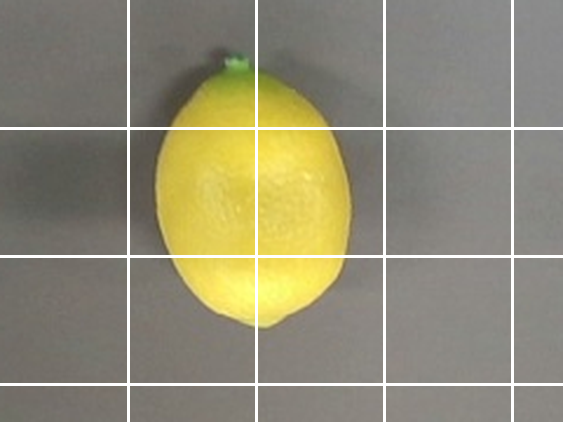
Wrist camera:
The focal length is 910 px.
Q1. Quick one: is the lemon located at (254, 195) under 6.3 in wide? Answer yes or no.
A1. Yes.

